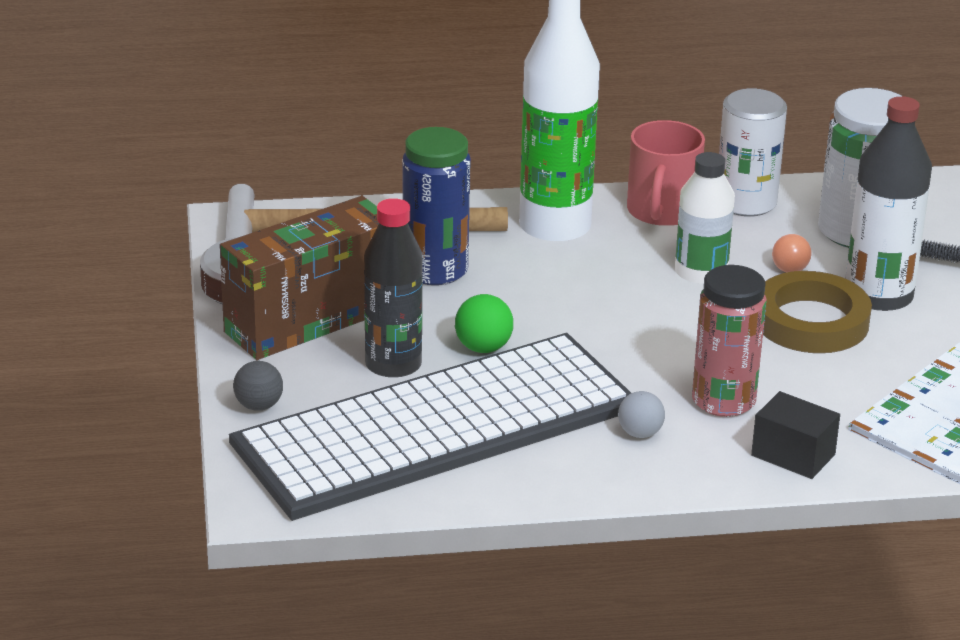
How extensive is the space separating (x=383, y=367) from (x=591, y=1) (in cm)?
239.4

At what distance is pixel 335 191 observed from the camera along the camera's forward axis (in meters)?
3.882

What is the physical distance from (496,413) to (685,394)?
0.620 feet

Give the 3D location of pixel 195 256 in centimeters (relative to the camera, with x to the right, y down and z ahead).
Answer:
(-29.1, -6.5, 240.9)

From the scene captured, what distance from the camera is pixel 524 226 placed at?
2461 mm

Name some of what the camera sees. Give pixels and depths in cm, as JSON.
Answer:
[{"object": "bottle", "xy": [890, 210], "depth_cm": 228.5}]

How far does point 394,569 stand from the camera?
3.060 m

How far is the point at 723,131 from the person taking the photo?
2466mm

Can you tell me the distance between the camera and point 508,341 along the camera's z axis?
2288mm

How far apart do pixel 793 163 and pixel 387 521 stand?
2084 mm

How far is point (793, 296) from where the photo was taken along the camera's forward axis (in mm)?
2354

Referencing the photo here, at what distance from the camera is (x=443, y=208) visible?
2.317 metres

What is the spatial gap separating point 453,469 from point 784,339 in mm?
380

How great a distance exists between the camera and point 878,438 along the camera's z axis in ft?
7.072

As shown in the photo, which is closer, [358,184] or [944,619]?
[944,619]

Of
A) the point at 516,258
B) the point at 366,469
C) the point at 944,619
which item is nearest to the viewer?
the point at 366,469

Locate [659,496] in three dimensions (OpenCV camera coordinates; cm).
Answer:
(15.9, 15.6, 208.5)

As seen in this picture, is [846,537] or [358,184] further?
[358,184]
